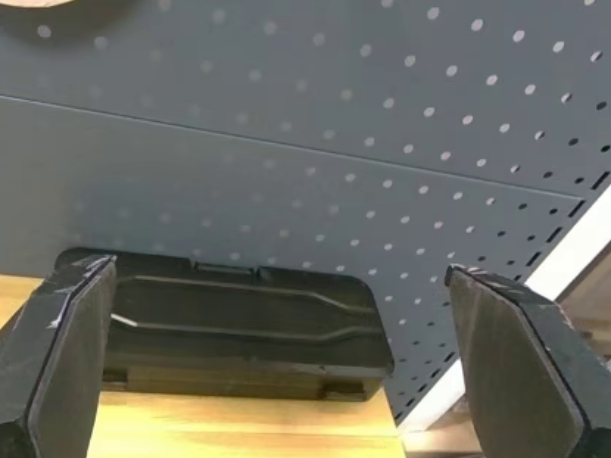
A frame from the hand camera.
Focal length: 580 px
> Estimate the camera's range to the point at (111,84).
approx. 27.3 cm
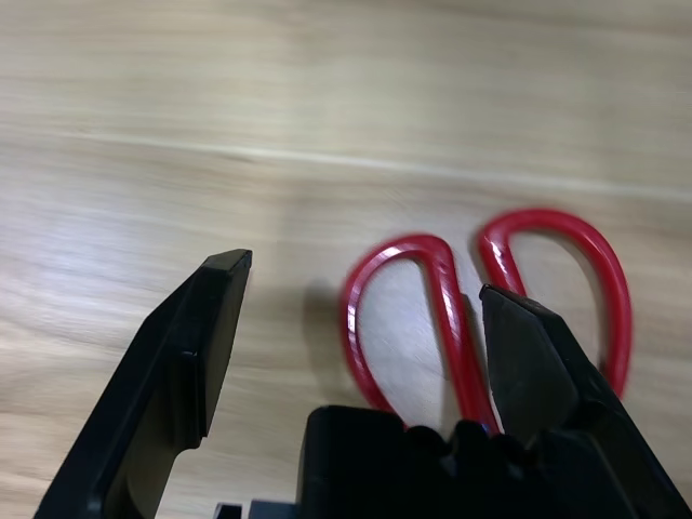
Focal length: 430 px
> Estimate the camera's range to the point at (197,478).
approx. 14.0 cm
